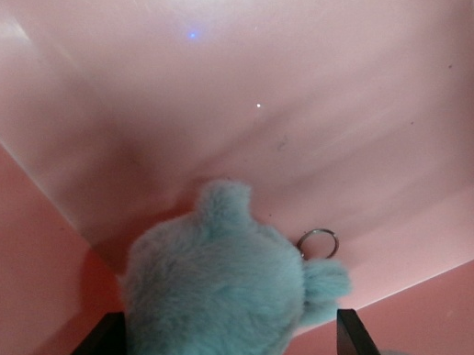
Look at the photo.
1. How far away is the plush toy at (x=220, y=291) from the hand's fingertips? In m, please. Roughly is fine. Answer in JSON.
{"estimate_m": 0.03}
